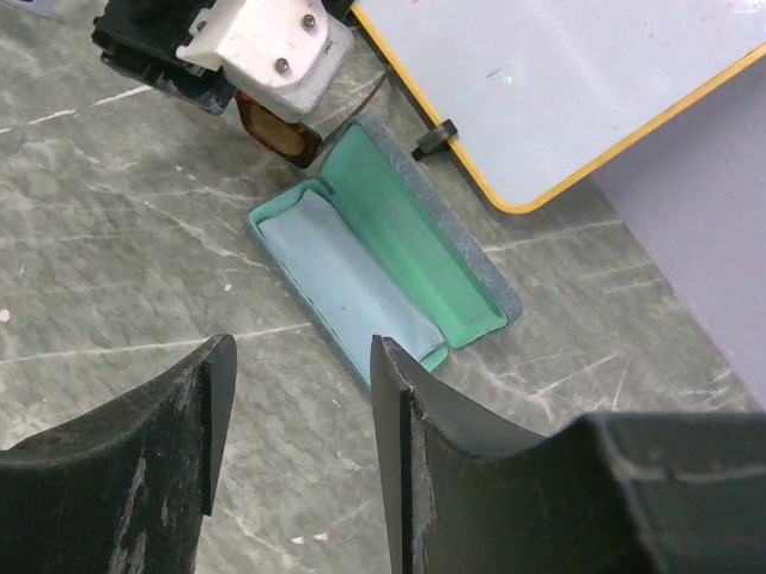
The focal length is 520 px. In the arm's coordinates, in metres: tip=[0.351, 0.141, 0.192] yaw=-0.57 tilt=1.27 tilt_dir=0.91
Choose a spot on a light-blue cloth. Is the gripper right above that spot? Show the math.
Light-blue cloth: at (360, 304)
Going straight down, the gripper lands at: (222, 426)
Error right in the image ≈ 0.087 m
Error up in the image ≈ 0.085 m
Image right, in the arm's axes = (cos(yaw), sin(yaw)) = (cos(-0.57), sin(-0.57)) = (0.842, -0.540)
Image up, in the arm's axes = (-sin(yaw), cos(yaw)) = (0.540, 0.842)
Move = error right * image right + error up * image up = 0.087 * (0.842, -0.540) + 0.085 * (0.540, 0.842) = (0.119, 0.025) m
Goal = tip + move = (0.351, 0.141) + (0.119, 0.025) = (0.470, 0.166) m
Length of the move = sqrt(0.119^2 + 0.025^2) = 0.122 m
Lined up (within 0.02 m)? 0.122 >= 0.02, so no
